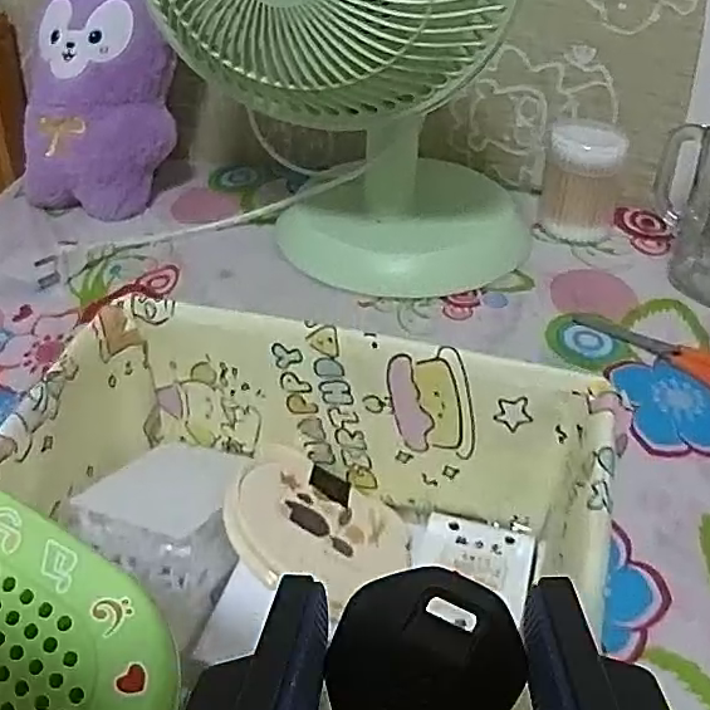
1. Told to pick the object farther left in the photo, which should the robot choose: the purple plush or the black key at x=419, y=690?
the purple plush
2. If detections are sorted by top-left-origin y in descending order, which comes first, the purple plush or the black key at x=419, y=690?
the black key
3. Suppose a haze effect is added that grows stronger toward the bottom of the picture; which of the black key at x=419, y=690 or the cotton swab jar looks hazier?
the black key
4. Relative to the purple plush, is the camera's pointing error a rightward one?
yes
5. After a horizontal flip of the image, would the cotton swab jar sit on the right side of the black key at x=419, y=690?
no
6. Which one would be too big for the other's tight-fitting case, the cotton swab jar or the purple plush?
the purple plush
